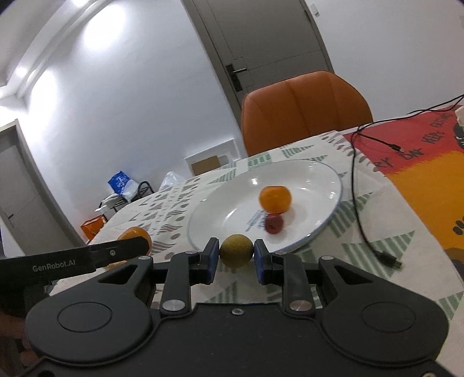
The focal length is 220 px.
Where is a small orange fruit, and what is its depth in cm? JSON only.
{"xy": [274, 198], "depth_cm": 27.6}
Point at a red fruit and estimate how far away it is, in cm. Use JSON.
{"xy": [274, 221], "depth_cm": 24.9}
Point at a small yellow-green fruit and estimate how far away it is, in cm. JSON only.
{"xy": [235, 251], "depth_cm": 12.9}
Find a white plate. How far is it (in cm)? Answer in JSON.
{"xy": [232, 210], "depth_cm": 33.5}
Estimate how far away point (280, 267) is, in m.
0.094
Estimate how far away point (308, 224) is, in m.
0.243
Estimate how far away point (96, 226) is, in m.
2.100
